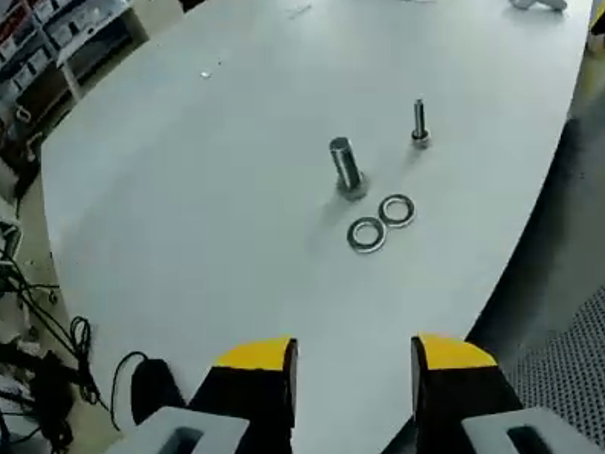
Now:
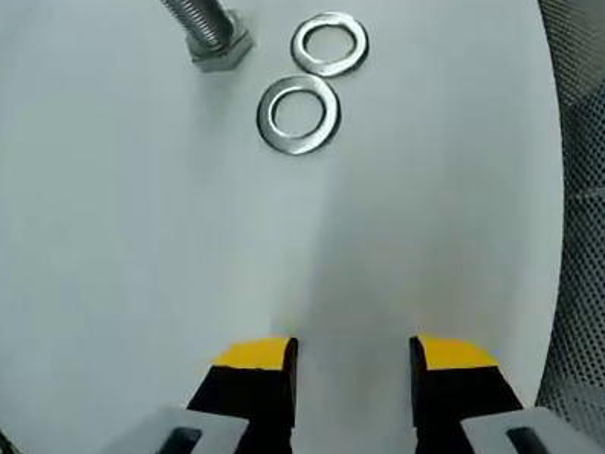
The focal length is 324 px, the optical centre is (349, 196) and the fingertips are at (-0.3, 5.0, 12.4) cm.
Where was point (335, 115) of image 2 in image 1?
[382, 243]
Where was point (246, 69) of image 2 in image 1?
[356, 205]
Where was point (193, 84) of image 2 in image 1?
[329, 199]
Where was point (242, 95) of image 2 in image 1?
[348, 216]
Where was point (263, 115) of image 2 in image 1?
[352, 229]
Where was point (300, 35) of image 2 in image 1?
[387, 201]
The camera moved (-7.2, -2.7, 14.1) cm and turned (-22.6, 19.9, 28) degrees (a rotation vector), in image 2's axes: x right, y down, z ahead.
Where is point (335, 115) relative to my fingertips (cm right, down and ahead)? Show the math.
In image 1: (382, 243)
Lens distortion: small
With the camera's turn undone = (382, 243) rotated by (22.6, -19.9, -28) degrees = (257, 123)
Shift in x = 257 - 335 = -78 px
Pixels from centre = 257 - 349 = -92 px
Depth = (focal length * move right - pixels from centre * move ahead) / shift = (324 * (-7.2) - (-92) * 14.1) / (-78) = (-2332.8 - (-1297.2)) / (-78) = -1035.6 / (-78) = 13.3 cm
Right of the camera = (x - centre x) * depth / focal length = (335 - 349) * 13.3 / 324 = -0.6 cm
Down from the camera = (y - centre y) * depth / focal length = (115 - 196) * 13.3 / 324 = -3.3 cm
Offset = (right, down, depth) - fingertips = (-0.6, -3.3, 13.3) - (-0.3, 5.0, 12.4) = (-0.3, -8.3, 0.9) cm
Between the fingers? no
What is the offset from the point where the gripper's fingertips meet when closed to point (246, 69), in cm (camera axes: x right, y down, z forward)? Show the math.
In image 1: (356, 205)
Lens distortion: too large to triangulate
Depth by eye ≈ 13.9 cm
Right of the camera ≈ -4.8 cm
Down from the camera ≈ -6.0 cm
Offset = (right, down, depth) - fingertips = (-4.8, -6.0, 13.9) - (-0.3, 5.0, 12.4) = (-4.5, -11.0, 1.5) cm
Between the fingers? no
